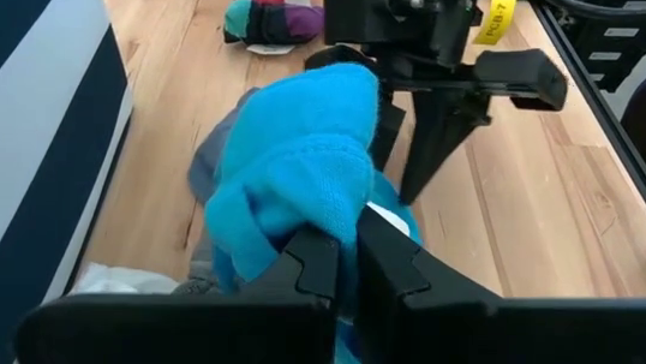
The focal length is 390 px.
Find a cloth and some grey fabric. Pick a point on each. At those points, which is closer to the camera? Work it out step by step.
Cloth: at (261, 23), depth: about 45.6 cm
Grey fabric: at (204, 163), depth: about 35.4 cm
Compare the depths: 35.4 < 45.6
Answer: grey fabric
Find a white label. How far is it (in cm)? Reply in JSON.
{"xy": [626, 33], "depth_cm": 60.8}
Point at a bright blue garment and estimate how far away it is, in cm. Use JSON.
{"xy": [298, 177], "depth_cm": 9.1}
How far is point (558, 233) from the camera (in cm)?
31.8
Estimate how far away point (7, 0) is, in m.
0.22
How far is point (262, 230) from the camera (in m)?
0.09
